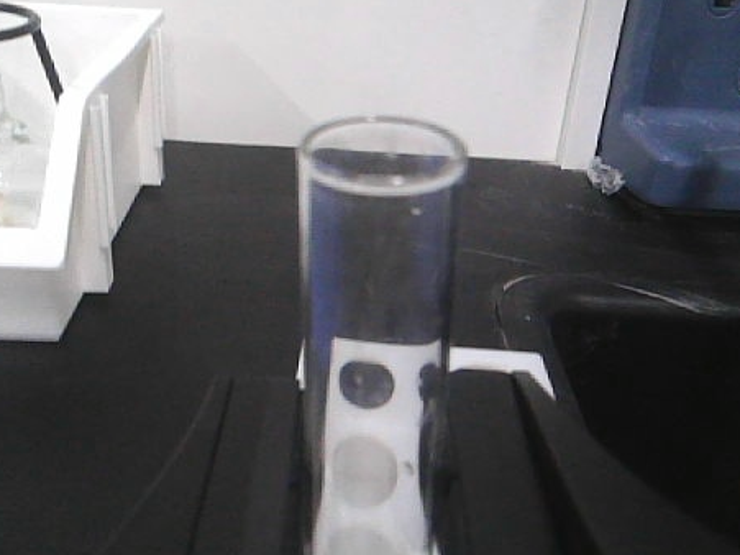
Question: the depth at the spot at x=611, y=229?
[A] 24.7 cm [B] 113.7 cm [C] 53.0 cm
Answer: C

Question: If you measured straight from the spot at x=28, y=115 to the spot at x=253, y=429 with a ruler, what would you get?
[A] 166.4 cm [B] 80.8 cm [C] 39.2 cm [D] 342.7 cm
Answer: C

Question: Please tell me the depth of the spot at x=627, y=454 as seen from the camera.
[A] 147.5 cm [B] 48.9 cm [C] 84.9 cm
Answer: B

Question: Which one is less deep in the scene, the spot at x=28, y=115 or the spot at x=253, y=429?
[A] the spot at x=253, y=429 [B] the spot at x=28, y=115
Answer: A

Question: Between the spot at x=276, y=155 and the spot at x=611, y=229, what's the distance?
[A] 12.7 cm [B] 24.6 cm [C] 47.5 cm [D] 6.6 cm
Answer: B

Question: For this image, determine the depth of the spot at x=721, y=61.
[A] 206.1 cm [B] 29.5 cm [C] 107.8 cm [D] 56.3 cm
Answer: D

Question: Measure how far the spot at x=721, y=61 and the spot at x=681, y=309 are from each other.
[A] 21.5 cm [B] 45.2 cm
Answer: A

